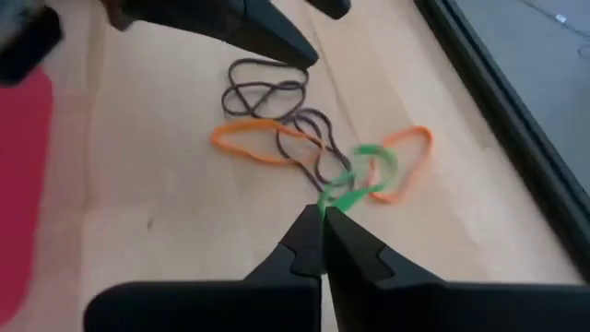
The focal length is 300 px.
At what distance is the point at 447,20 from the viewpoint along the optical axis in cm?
27.4

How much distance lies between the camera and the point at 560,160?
0.214 meters

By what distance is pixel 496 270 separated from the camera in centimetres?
19.2

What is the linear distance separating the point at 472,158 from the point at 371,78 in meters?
0.102

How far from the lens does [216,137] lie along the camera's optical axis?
0.214 meters

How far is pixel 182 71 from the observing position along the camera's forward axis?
0.238 m

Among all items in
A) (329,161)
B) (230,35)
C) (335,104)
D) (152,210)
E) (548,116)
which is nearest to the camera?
(230,35)

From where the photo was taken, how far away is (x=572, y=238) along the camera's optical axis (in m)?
0.200

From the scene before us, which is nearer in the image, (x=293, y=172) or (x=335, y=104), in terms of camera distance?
(x=293, y=172)

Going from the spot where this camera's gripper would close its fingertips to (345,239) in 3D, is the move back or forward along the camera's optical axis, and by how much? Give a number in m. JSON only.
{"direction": "back", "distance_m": 0.030}

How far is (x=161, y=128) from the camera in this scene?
0.214 m

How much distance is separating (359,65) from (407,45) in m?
0.057

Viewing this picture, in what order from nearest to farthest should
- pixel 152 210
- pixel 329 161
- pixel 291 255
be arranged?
pixel 291 255, pixel 152 210, pixel 329 161

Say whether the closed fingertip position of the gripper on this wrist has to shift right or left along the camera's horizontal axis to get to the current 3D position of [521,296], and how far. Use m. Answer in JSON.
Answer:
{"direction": "right", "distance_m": 0.017}

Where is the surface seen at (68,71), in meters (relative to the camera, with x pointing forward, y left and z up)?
(0.227, 0.176, 0.074)

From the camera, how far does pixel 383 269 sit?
0.209 feet

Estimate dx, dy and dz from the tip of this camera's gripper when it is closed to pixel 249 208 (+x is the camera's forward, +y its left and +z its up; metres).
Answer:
(0.085, 0.042, -0.008)

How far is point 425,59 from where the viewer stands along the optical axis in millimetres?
272

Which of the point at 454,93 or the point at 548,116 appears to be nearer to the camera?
the point at 454,93

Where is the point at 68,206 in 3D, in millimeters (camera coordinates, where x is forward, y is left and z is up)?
(183, 141, -23)

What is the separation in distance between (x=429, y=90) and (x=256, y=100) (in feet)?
0.480

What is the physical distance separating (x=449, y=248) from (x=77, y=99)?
0.921ft

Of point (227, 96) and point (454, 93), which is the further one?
point (454, 93)

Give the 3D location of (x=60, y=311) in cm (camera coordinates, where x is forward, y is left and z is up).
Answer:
(15.8, 12.7, -7.6)

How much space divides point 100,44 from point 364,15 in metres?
0.236

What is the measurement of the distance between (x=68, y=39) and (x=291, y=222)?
234 mm

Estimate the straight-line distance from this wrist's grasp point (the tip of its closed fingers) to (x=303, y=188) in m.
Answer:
0.095
